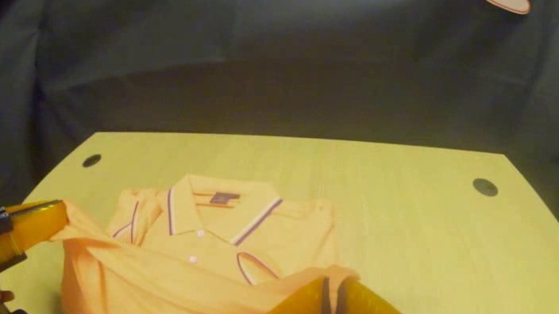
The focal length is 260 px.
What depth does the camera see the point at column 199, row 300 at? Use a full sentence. Seen from the camera, the point at column 199, row 300 lies at a depth of 19.6 cm.
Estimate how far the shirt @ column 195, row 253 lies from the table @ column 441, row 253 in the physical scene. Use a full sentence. Measured point to point, the table @ column 441, row 253 and the shirt @ column 195, row 253 are 31.3 cm apart.
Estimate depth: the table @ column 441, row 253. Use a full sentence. In camera coordinates, the table @ column 441, row 253 has a depth of 25.1 cm.
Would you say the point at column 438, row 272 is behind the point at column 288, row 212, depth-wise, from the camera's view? No
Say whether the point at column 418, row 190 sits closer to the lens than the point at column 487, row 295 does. No
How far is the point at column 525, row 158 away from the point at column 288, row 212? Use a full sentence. A string stretched from the point at column 525, row 158 to the point at column 288, row 212 would measure 57.6 cm.
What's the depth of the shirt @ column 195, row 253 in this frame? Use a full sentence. The shirt @ column 195, row 253 has a depth from the camera of 28.4 cm.
